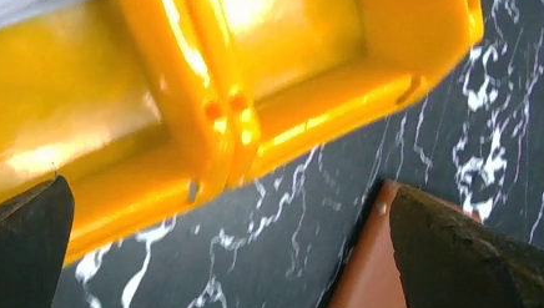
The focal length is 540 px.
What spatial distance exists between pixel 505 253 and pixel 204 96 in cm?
12.1

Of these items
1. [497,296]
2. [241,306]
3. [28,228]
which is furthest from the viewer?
[241,306]

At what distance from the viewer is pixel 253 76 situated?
27.7 cm

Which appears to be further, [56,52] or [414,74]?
[414,74]

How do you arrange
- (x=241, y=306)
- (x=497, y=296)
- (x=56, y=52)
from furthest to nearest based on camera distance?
1. (x=241, y=306)
2. (x=56, y=52)
3. (x=497, y=296)

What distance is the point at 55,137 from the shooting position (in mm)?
246

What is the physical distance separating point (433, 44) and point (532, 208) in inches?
8.24

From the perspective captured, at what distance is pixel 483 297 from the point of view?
0.315 ft

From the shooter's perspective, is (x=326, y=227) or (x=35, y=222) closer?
(x=35, y=222)

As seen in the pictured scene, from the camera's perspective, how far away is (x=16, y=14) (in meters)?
0.216

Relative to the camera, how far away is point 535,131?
385 mm

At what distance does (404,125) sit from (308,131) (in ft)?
0.337

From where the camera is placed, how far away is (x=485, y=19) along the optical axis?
1.107 feet

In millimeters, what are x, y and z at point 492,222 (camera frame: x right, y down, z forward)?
(154, 48, 393)

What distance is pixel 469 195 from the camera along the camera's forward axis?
1.232ft

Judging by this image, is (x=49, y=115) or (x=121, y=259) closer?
(x=49, y=115)

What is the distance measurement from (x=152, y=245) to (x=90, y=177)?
54mm

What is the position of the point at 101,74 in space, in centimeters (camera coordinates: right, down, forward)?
(-8.0, -3.7, 24.6)

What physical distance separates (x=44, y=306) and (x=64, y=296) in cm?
15.9

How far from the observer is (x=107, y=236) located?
0.742 ft

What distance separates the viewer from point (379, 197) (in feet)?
1.104

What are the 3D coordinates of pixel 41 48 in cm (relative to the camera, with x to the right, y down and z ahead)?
(-10.2, -4.7, 23.1)

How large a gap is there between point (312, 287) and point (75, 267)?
14.5 centimetres
